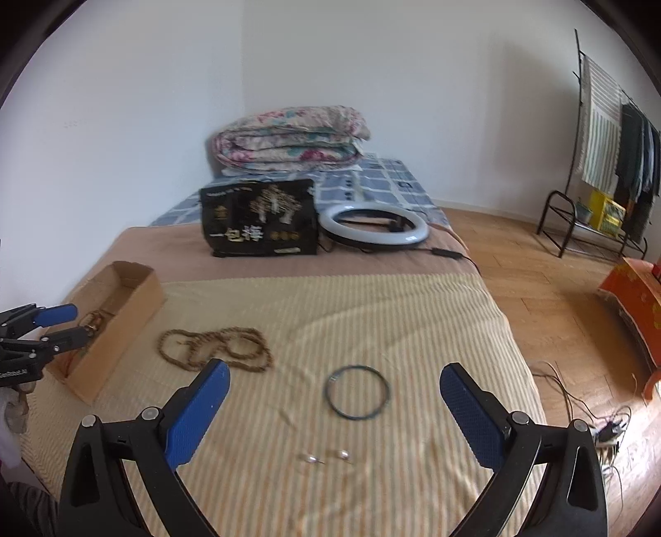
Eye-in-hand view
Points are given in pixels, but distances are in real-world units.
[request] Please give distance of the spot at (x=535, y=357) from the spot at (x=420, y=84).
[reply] 1.565 m.
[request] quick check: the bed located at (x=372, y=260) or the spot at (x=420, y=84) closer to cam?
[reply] The bed located at (x=372, y=260).
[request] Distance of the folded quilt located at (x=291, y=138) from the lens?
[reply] 1.018 m.
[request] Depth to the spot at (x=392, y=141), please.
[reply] 1.394 m.
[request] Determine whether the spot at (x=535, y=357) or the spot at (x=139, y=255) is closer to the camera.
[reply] The spot at (x=139, y=255).
